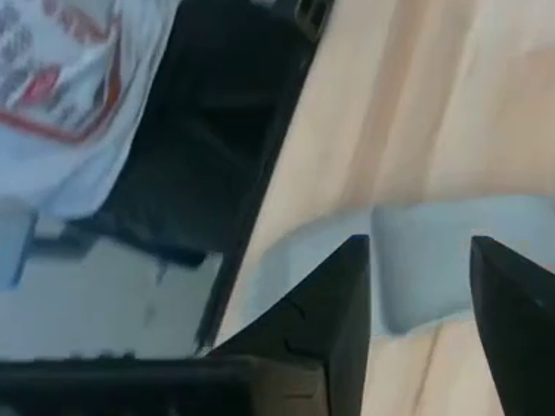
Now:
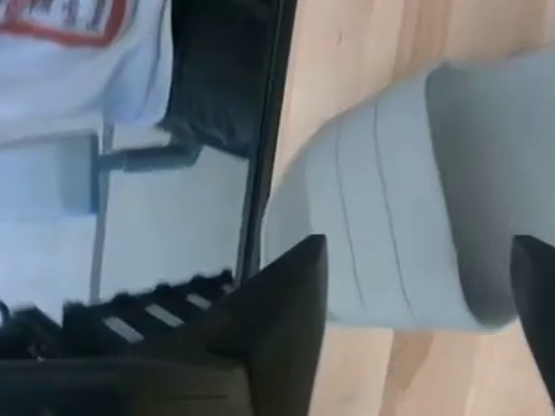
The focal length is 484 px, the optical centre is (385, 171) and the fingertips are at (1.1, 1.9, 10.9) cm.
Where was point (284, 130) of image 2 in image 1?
[259, 226]
